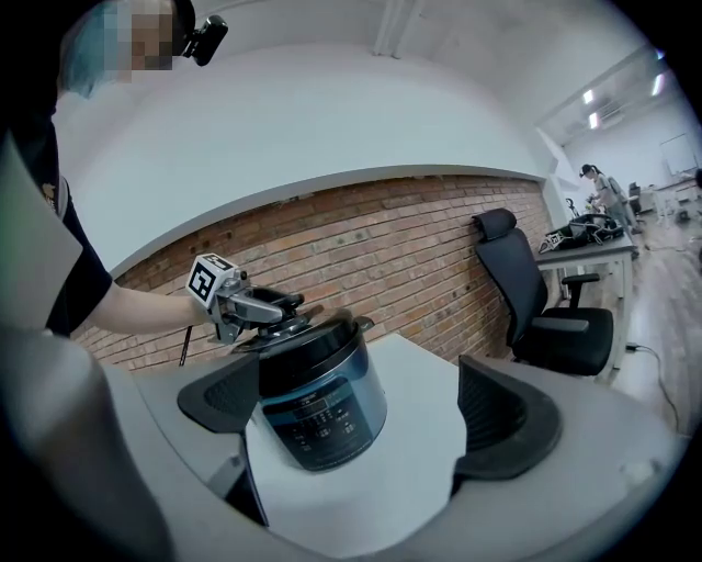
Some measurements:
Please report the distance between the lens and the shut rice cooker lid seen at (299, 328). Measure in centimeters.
24.1 centimeters

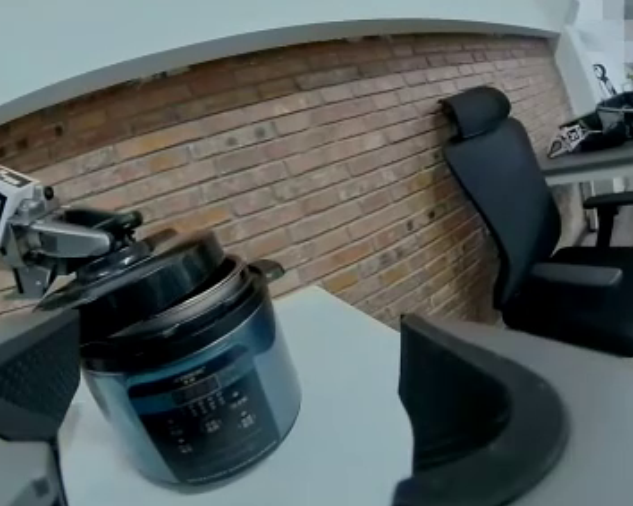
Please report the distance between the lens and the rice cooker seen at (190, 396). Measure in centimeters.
20.8 centimeters

